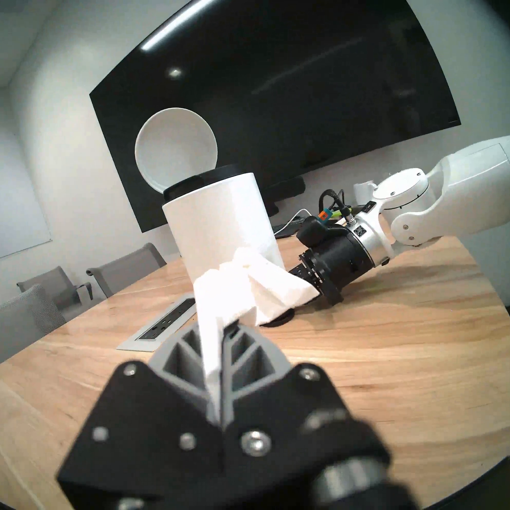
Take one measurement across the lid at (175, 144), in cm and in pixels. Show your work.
Physical span ≈ 16.8 cm
Endpoints: (136, 163), (210, 128)
Span in pixels = √((210 - 136)² + (163 - 128)²) = 82 px
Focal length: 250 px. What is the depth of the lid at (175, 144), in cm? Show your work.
Depth = focal length · physical span / span in pixels = 250 · 16.8 / 82 = 51.2 cm
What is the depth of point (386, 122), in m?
0.804
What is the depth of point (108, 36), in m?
1.374
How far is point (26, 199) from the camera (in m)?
2.288
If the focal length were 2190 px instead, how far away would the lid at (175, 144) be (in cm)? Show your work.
Depth = focal length · physical span / span in pixels = 2190 · 16.8 / 82 = 448.7 cm
